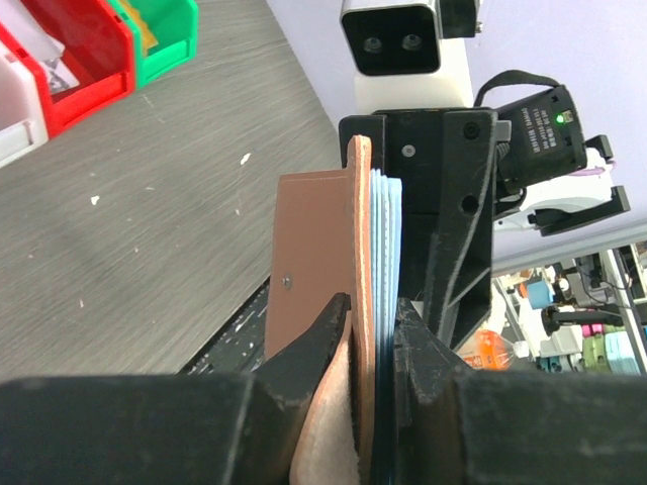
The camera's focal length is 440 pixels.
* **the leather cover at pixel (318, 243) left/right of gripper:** Left.
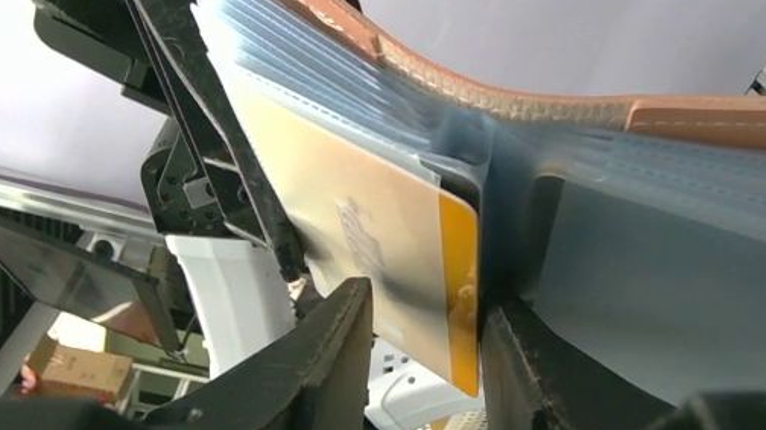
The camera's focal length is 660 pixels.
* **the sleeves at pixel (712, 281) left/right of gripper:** Right.
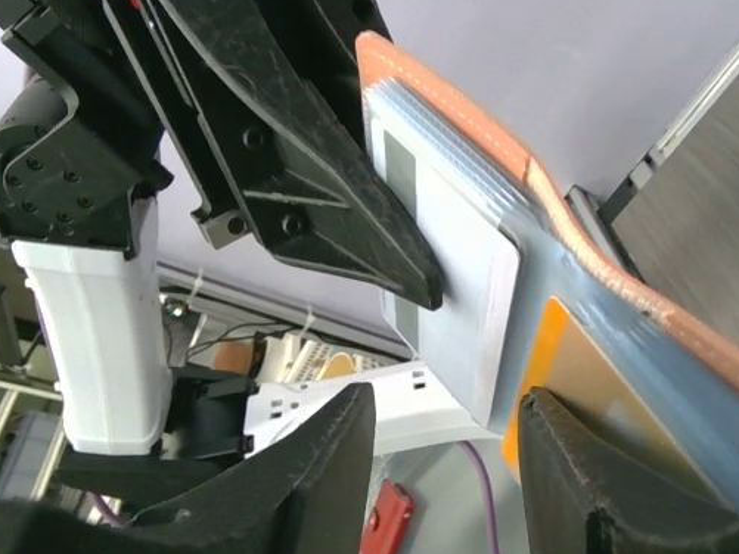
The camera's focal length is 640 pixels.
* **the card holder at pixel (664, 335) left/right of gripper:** Right.
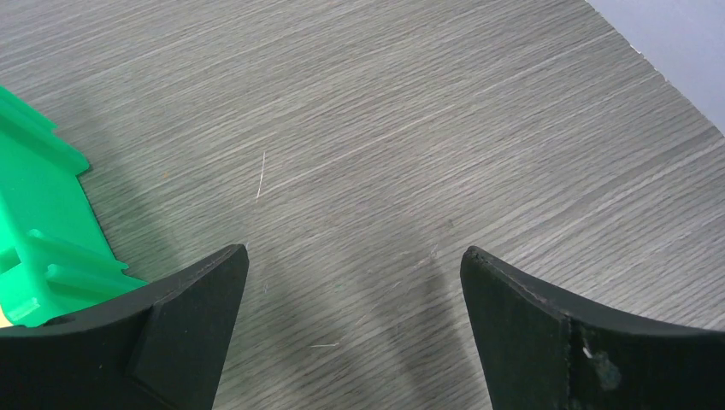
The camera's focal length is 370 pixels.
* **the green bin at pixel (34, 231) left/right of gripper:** Left.
